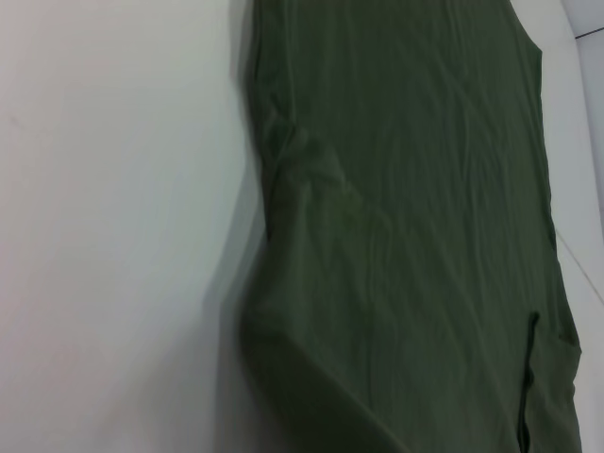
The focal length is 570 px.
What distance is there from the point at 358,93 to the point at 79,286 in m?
0.213

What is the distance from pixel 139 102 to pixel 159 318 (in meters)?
0.073

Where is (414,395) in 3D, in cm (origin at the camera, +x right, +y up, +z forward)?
(6.5, -9.0, 31.5)

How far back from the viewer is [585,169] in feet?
3.135

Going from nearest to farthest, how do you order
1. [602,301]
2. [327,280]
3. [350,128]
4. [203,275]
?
1. [203,275]
2. [327,280]
3. [350,128]
4. [602,301]

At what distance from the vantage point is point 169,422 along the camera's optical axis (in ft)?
0.595

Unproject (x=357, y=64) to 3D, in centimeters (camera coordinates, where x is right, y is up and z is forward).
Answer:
(3.6, 9.6, 33.5)

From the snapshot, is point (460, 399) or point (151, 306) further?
point (460, 399)

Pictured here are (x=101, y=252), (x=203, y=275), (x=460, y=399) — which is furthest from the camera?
(x=460, y=399)

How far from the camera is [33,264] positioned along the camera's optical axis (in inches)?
6.10

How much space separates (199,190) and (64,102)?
0.056m

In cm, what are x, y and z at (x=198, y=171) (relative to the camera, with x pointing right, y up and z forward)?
(-3.6, 2.2, 21.4)

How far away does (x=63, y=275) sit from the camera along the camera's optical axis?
16.1 cm

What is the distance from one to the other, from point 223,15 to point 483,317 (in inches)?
11.53

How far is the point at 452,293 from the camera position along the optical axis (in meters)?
0.386

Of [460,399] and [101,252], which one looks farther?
[460,399]

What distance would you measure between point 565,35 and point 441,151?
785mm

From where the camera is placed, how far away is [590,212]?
924 mm

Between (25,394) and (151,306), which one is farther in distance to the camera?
(151,306)

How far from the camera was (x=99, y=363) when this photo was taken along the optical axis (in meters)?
0.165

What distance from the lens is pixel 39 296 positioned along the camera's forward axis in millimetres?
155

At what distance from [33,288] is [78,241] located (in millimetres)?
20

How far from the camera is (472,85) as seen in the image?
0.510 meters
